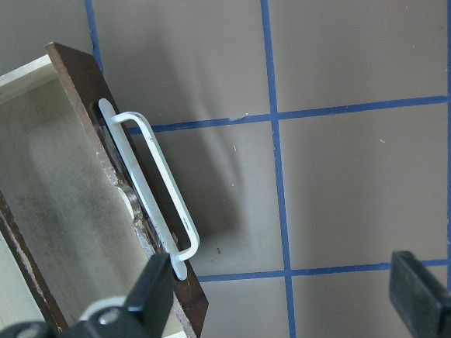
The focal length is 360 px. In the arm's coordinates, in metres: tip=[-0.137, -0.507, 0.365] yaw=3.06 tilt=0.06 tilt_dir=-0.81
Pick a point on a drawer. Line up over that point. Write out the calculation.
Drawer: at (80, 235)
Where the gripper would land: (281, 157)
Error right in the picture: about -0.233 m
Error up in the picture: about -0.074 m
Picture right, in the arm's axes = (cos(yaw), sin(yaw)) = (cos(3.06), sin(3.06)) = (-0.997, 0.082)
Picture up, in the arm's axes = (-sin(yaw), cos(yaw)) = (-0.082, -0.997)
Move = error right * picture right + error up * picture up = -0.233 * (-0.997, 0.082) + (-0.074) * (-0.082, -0.997) = (0.238, 0.055) m
Goal = tip + move = (-0.137, -0.507) + (0.238, 0.055) = (0.101, -0.452) m
Length of the move = sqrt(0.238^2 + 0.055^2) = 0.244 m
Already lined up (within 0.02 m)? 0.244 >= 0.02, so no
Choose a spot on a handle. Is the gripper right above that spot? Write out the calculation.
Handle: at (114, 119)
Where the gripper would land: (281, 157)
Error right in the picture: about -0.165 m
Error up in the picture: about 0.059 m
Picture right, in the arm's axes = (cos(yaw), sin(yaw)) = (cos(3.06), sin(3.06)) = (-0.997, 0.082)
Picture up, in the arm's axes = (-sin(yaw), cos(yaw)) = (-0.082, -0.997)
Move = error right * picture right + error up * picture up = -0.165 * (-0.997, 0.082) + 0.059 * (-0.082, -0.997) = (0.160, -0.072) m
Goal = tip + move = (-0.137, -0.507) + (0.160, -0.072) = (0.023, -0.579) m
Length of the move = sqrt(0.160^2 + (-0.072)^2) = 0.175 m
Lined up (within 0.02 m)? 0.175 >= 0.02, so no
